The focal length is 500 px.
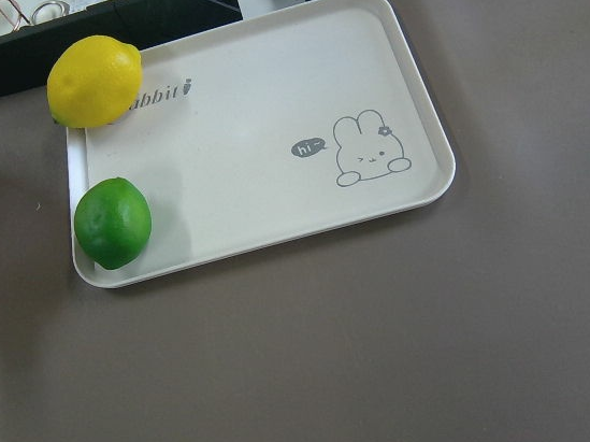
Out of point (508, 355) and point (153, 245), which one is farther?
point (153, 245)

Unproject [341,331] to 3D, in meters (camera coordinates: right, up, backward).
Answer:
(0.033, -0.079, -0.355)

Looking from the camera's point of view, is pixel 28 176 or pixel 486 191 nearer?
pixel 486 191

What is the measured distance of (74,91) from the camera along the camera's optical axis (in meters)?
0.40

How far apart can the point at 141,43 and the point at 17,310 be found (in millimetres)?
268

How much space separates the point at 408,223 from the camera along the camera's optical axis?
379 mm

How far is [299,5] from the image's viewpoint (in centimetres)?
45.9

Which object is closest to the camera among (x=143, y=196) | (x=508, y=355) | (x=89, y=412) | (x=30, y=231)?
(x=508, y=355)

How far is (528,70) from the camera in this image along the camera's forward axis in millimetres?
414

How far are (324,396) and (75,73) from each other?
1.037 ft

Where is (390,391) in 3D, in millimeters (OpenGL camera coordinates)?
(64, -115, -336)

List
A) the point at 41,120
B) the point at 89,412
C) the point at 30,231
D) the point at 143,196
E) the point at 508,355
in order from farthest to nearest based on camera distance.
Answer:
the point at 41,120 > the point at 30,231 > the point at 143,196 > the point at 89,412 > the point at 508,355

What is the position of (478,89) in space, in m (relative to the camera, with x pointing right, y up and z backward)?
(0.150, 0.107, -0.414)

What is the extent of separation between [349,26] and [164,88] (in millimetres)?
177

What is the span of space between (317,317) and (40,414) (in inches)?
8.47

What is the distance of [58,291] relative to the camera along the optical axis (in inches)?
15.58

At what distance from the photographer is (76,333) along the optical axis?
0.38 m

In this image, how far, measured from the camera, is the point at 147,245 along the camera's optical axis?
0.40 m

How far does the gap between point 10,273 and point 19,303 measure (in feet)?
0.10

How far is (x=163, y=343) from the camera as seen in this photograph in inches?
14.50

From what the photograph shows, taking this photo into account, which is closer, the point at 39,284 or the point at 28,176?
the point at 39,284

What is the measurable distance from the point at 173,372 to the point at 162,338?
2.7cm

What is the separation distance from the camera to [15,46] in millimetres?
444
